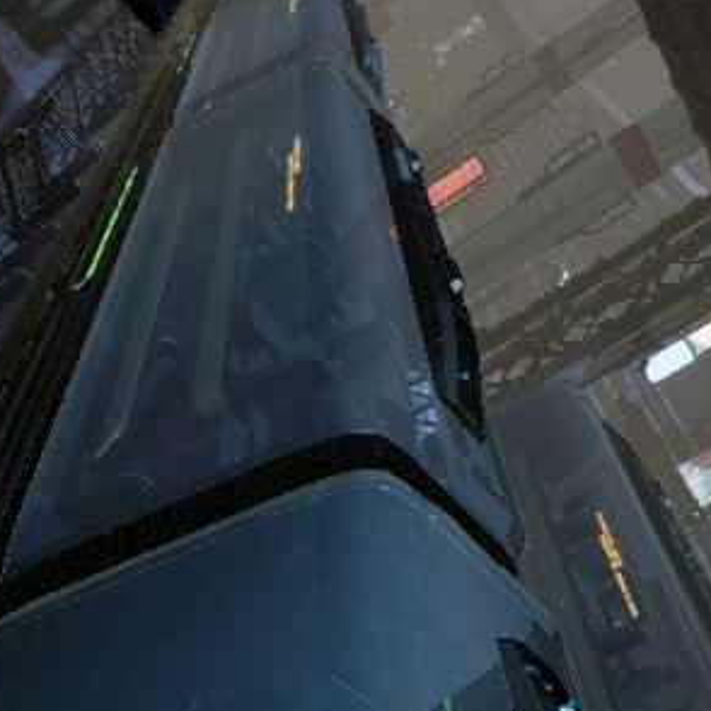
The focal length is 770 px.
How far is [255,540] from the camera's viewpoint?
14.5 feet

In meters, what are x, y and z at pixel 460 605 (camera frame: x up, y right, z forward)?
(-1.59, 0.69, 4.90)

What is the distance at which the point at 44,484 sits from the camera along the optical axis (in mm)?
5932

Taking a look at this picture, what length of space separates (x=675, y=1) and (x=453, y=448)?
965cm

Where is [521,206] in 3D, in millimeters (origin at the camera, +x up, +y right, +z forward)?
(5378, 6086, 27374)

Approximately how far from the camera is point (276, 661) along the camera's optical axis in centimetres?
508

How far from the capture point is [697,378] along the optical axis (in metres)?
33.6

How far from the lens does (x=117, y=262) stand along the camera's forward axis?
8913 millimetres

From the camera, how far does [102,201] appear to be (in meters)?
12.0

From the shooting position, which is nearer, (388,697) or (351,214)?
(388,697)

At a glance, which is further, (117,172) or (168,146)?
(117,172)

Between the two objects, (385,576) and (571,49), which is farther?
(571,49)

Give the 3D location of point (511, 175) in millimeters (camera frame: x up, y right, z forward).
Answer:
(13470, 11866, 56641)

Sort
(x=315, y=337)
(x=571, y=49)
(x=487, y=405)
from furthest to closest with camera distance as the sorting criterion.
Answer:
(x=571, y=49), (x=487, y=405), (x=315, y=337)

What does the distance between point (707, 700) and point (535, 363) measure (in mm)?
14032

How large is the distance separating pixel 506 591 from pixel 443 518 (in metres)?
0.72

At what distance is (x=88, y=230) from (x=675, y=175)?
41.7m

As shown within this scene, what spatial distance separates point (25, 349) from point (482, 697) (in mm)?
7148

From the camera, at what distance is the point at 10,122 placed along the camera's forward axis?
41.3ft

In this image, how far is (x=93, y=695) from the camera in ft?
16.8

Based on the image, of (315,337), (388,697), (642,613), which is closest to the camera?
(388,697)

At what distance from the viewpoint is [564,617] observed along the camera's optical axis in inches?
408

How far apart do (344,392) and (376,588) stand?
10.6 feet
